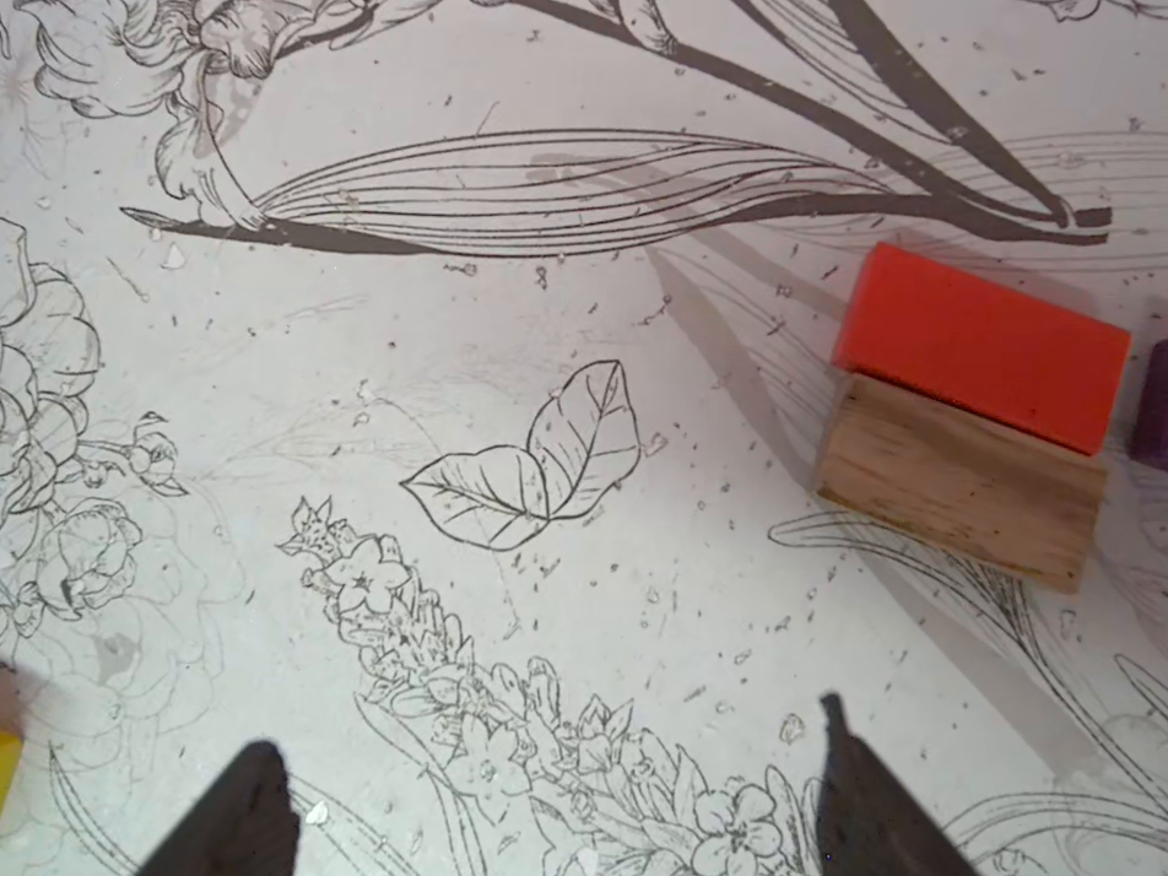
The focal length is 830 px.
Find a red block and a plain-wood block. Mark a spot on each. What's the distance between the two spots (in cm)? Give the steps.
Red block: pixel (941, 330), depth ≈ 20.0 cm
Plain-wood block: pixel (957, 479), depth ≈ 19.3 cm
Difference in the image plane ≈ 3.2 cm
Depth difference = 20.0 - 19.3 = 0.7 cm
Total distance = √(difference in the image plane² + depth difference²) = √(3.2² + 0.7²) = 3.3 cm
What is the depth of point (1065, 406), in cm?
19.3
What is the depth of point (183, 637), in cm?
22.6
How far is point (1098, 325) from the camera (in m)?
0.20
